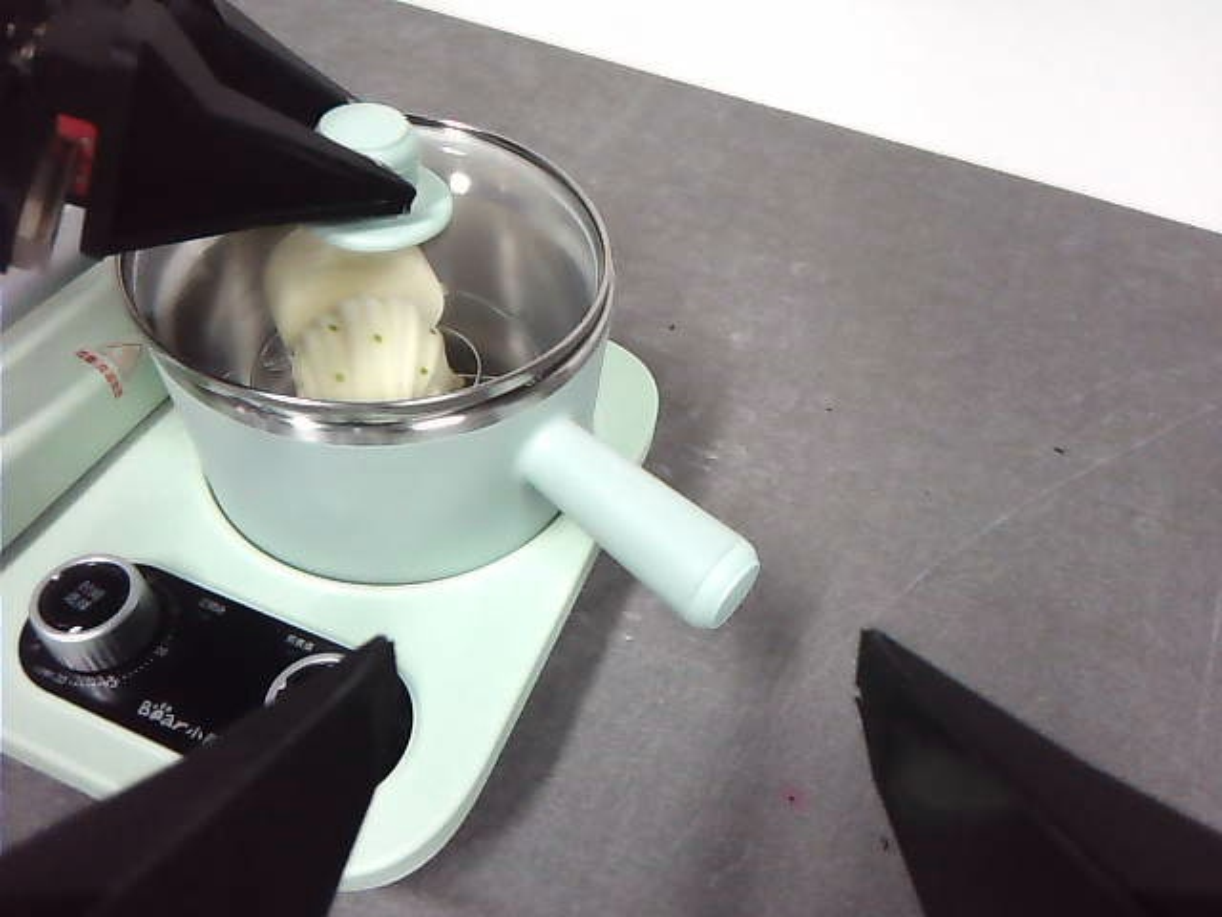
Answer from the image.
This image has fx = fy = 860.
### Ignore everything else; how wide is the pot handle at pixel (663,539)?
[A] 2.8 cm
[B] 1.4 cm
A

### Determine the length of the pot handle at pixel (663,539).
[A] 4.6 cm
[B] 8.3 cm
B

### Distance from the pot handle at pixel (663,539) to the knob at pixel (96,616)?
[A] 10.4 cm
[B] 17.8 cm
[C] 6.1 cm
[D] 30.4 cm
B

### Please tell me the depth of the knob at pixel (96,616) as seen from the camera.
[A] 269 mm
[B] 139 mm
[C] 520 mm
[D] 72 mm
A

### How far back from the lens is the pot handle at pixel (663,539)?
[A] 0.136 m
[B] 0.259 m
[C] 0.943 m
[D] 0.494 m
B

